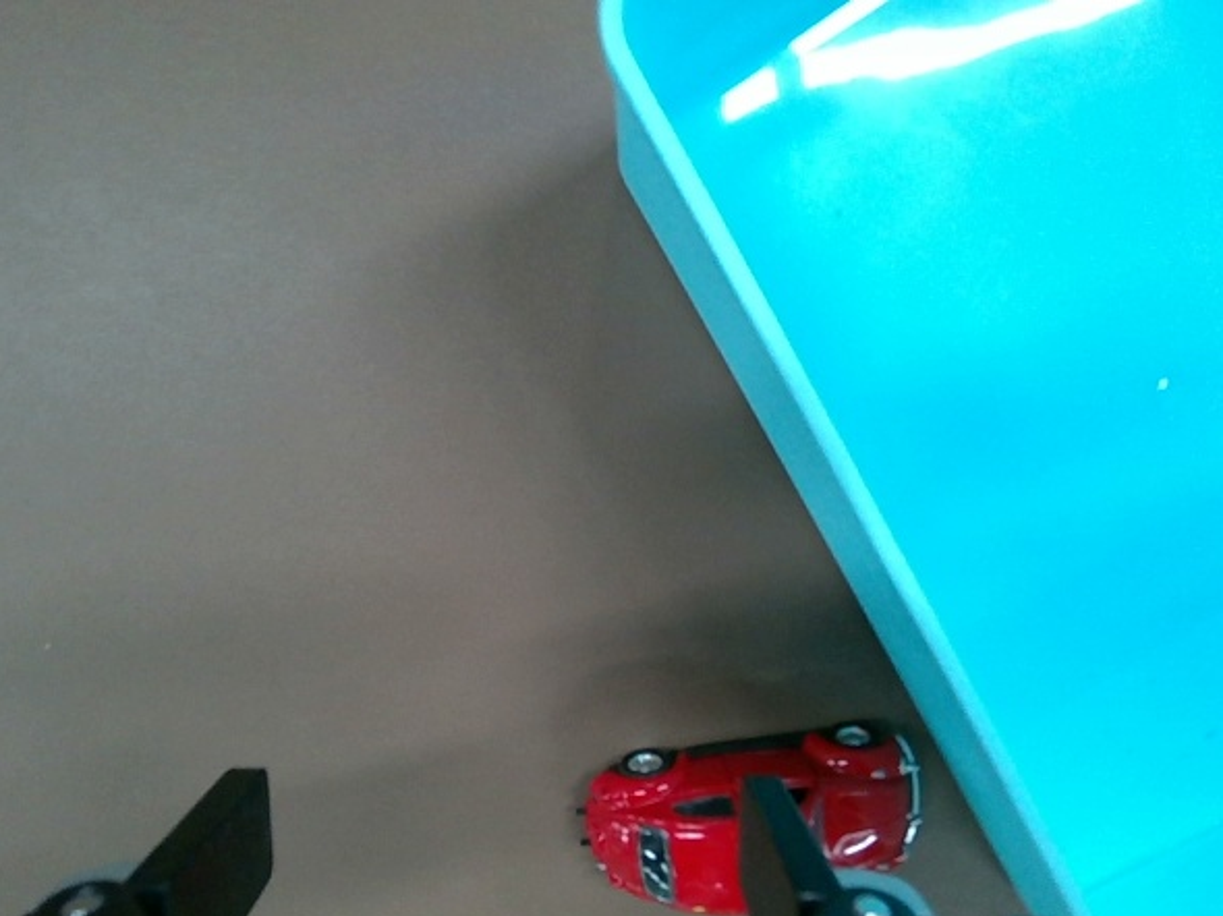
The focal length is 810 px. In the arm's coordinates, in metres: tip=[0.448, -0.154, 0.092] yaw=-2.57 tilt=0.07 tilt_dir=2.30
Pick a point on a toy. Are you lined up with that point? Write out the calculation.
Toy: at (664, 809)
Spot straight below the gripper: (525, 625)
Offset right in the picture ≈ 0.044 m
Offset up in the picture ≈ -0.054 m
Picture right, in the arm's axes = (cos(yaw), sin(yaw)) = (cos(-2.57), sin(-2.57)) = (-0.841, -0.541)
Picture up, in the arm's axes = (-sin(yaw), cos(yaw)) = (0.541, -0.841)
Move = offset right * picture right + offset up * picture up = 0.044 * (-0.841, -0.541) + (-0.054) * (0.541, -0.841) = (-0.066, 0.022) m
Goal = tip + move = (0.448, -0.154) + (-0.066, 0.022) = (0.382, -0.132) m
Distance to move = sqrt((-0.066)^2 + 0.022^2) = 0.070 m
Lined up (within 0.02 m)? 0.070 >= 0.02, so no
